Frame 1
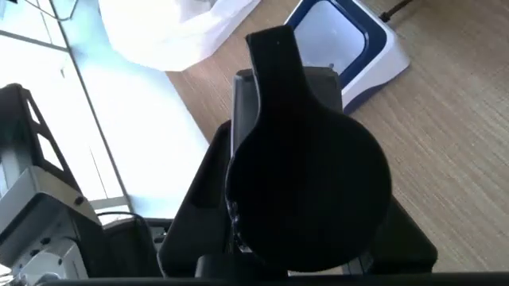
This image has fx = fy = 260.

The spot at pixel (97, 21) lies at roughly 2.20 metres from the camera.
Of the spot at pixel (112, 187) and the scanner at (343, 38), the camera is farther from the spot at pixel (112, 187).
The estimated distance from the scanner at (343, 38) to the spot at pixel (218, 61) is 0.21 metres.
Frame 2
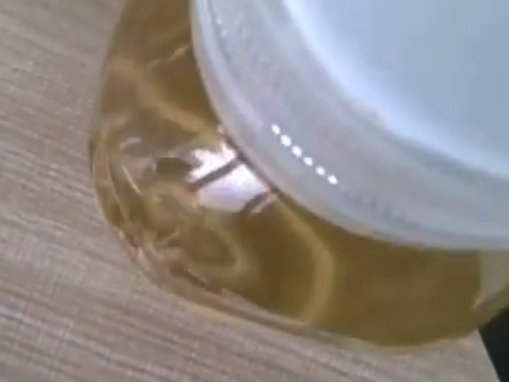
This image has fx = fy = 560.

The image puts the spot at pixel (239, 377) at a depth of 0.20 metres.
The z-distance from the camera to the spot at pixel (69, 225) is 0.20 metres.
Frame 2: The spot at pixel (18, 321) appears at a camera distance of 0.19 metres.
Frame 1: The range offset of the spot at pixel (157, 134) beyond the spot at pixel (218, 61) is 1.29 metres.
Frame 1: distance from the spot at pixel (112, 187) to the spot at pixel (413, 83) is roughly 2.03 metres
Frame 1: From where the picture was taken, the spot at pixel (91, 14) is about 2.27 metres away.
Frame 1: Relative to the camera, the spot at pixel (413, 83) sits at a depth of 0.23 metres.
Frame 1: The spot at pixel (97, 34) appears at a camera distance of 2.19 metres.
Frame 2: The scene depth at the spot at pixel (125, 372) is 0.19 metres.
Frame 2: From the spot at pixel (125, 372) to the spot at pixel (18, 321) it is 0.04 metres.
